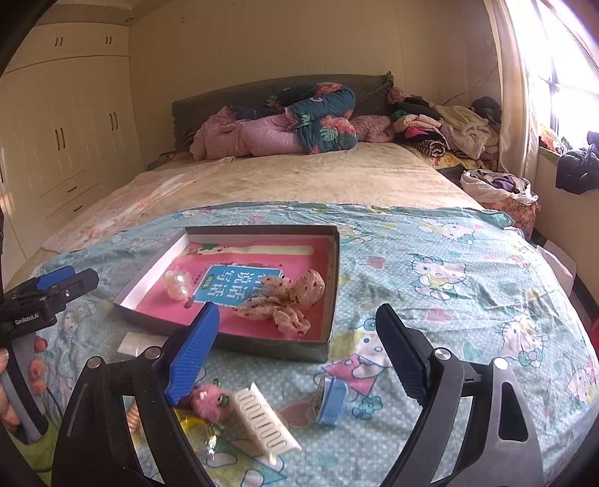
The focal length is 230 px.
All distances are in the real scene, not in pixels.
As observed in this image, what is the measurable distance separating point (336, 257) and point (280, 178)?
51.1 centimetres

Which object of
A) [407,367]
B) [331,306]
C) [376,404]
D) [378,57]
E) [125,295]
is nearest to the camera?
[407,367]

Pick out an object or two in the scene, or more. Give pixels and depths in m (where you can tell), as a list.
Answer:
- dotted fabric bow (288, 300): 0.264 m
- shallow dark box (333, 285)
- blue clip (333, 401): 0.154 m
- white comb clip (262, 423): 0.138 m

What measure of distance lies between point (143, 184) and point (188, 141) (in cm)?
90.1

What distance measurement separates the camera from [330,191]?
0.638 meters

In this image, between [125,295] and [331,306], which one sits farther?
[125,295]

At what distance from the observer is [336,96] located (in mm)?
1174

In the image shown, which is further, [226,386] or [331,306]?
[331,306]

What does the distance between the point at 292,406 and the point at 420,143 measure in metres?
1.648

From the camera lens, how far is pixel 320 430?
15.3 centimetres

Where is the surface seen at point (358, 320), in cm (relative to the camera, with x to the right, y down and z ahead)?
(7.0, 8.5, 24.7)

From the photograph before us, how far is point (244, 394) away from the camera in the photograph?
160mm

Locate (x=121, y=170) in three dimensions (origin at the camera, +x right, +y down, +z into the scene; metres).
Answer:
(-2.058, -0.881, 1.997)

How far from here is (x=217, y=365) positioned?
0.212m

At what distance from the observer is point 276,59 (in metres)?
1.681

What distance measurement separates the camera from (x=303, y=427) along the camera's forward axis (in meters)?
0.158

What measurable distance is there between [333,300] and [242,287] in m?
0.136

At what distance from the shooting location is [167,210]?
24.52 inches
